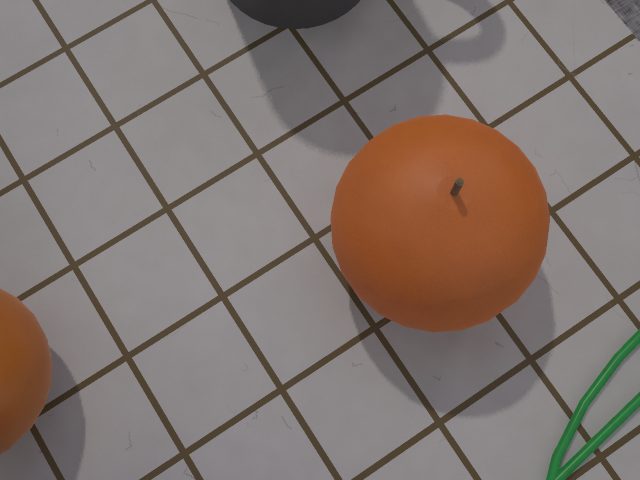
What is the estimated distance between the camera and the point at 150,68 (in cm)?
32.6

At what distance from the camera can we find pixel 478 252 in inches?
9.34

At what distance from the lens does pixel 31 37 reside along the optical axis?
1.083 feet

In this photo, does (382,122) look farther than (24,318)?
Yes

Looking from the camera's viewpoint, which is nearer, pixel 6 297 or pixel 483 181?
pixel 483 181

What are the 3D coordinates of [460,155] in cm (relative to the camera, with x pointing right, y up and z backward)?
(4.5, 2.7, -24.3)

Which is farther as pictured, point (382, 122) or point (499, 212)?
point (382, 122)

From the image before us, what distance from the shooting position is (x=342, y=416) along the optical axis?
289mm

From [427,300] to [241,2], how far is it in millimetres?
160

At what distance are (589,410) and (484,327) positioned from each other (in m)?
0.049

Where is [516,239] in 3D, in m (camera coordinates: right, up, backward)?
(0.062, 0.000, -0.241)

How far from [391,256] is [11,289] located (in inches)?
6.19

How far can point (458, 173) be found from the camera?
0.240 m

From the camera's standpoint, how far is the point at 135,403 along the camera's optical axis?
29.1cm

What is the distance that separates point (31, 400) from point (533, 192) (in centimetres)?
17.9

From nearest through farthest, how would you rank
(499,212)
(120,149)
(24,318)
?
(499,212) < (24,318) < (120,149)

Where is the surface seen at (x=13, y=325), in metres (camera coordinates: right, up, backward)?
(-0.102, -0.028, -0.254)

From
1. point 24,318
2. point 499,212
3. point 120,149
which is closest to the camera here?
point 499,212

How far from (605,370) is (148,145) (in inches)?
7.94

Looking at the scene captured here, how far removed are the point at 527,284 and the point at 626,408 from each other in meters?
0.072

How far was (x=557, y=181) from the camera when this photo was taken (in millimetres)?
313

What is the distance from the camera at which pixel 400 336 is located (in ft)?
0.974

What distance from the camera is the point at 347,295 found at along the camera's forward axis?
301 millimetres
